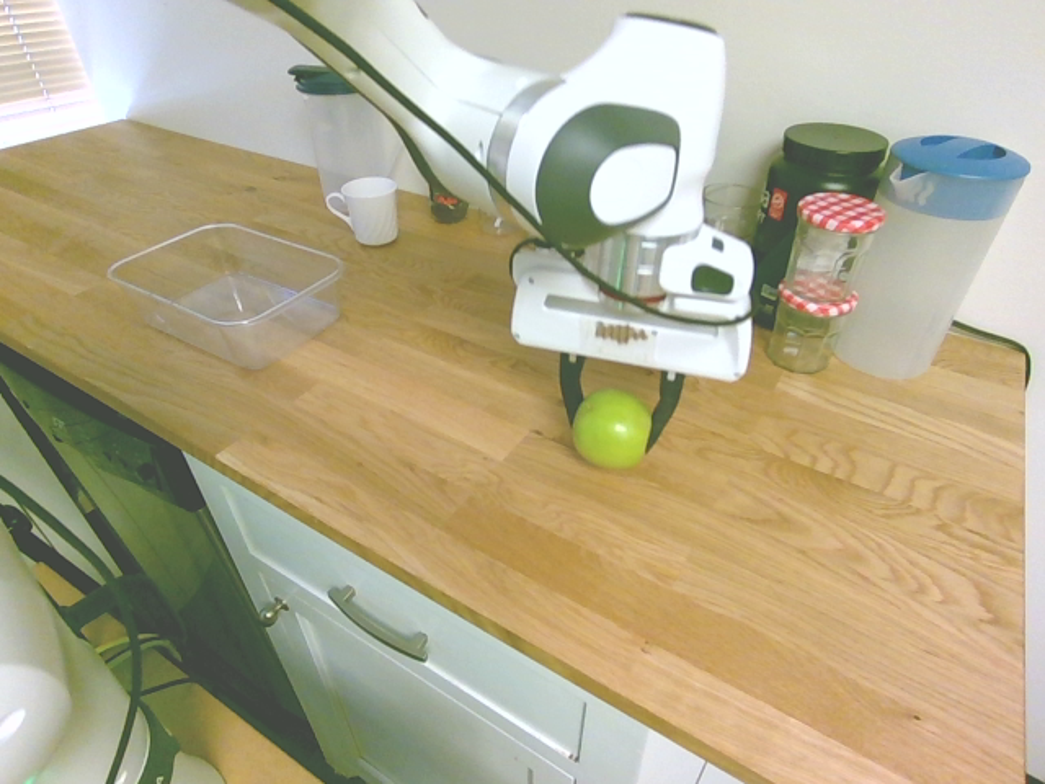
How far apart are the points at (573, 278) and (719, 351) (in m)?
0.13
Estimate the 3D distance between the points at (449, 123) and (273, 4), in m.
0.17
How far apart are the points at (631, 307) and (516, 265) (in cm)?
10.2
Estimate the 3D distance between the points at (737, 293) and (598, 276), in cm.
10.2
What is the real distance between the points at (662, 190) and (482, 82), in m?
0.13
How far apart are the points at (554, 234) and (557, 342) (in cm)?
17.1
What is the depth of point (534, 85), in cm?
37.7
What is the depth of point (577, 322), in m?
0.53
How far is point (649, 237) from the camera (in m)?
0.45
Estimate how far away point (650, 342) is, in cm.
52.5
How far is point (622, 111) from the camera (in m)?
0.36
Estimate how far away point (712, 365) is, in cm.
52.1
